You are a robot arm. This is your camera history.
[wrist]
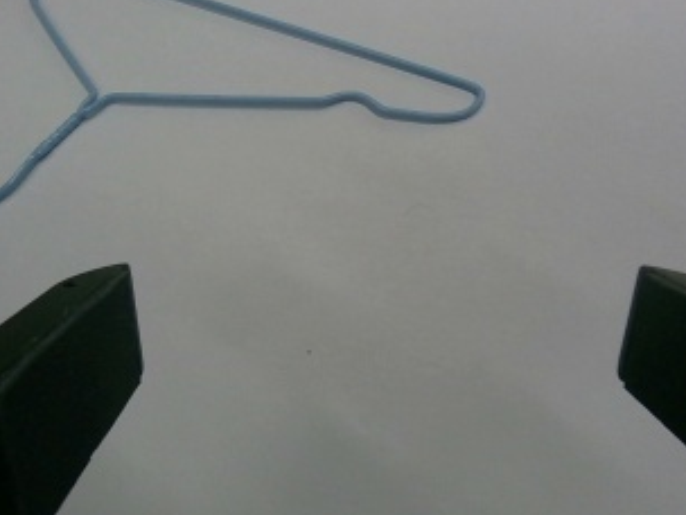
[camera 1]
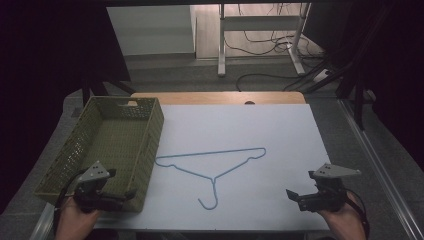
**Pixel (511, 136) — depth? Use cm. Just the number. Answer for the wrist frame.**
25.6

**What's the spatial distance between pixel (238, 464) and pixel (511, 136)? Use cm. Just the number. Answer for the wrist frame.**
20.2

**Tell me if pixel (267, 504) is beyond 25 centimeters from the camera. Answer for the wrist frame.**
No

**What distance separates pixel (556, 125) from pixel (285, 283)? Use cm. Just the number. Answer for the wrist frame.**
16.4

